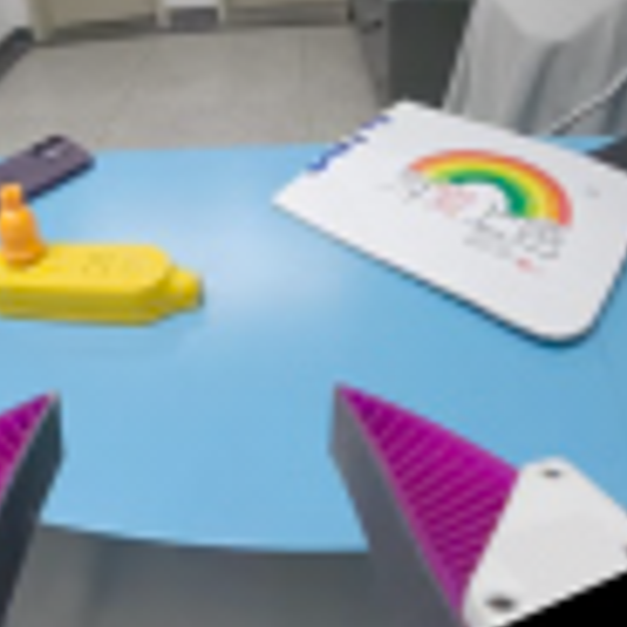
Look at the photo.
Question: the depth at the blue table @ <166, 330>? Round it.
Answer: approximately 41 centimeters

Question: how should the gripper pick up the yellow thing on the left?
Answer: Close the jaws across its narrow width, staying clear of the orange piece on top.

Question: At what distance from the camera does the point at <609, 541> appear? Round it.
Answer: approximately 9 centimeters

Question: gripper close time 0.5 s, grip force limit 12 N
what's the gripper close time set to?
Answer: 0.5 s

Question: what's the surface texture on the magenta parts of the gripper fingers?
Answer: They have a row of parallel ridges.

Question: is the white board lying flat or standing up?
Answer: Lying flat

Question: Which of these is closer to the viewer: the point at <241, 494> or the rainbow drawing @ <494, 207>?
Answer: the point at <241, 494>

